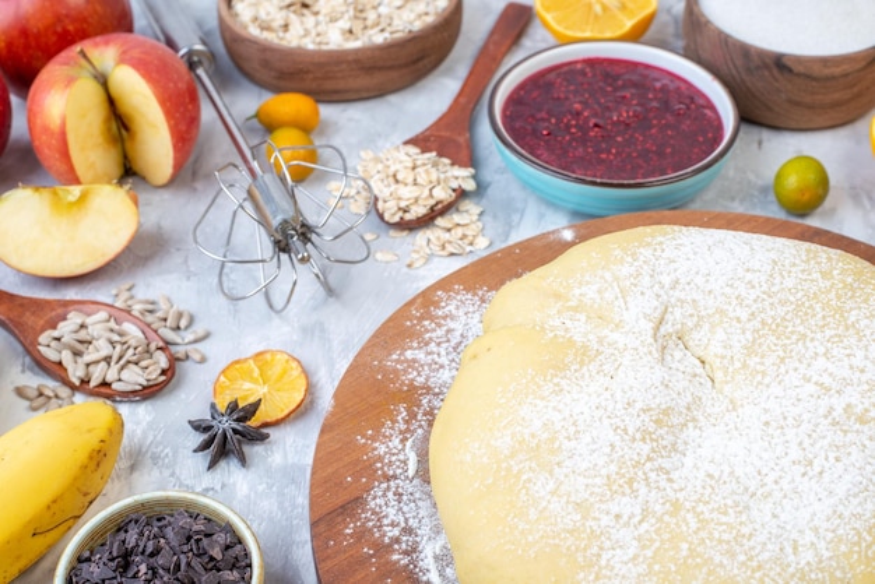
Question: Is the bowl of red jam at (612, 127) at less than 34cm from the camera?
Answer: no

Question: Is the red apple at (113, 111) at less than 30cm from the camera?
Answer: no

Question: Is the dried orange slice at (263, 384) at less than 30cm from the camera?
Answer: no

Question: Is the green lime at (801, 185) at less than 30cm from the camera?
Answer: no

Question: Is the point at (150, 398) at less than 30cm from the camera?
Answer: no

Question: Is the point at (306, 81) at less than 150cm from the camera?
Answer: yes

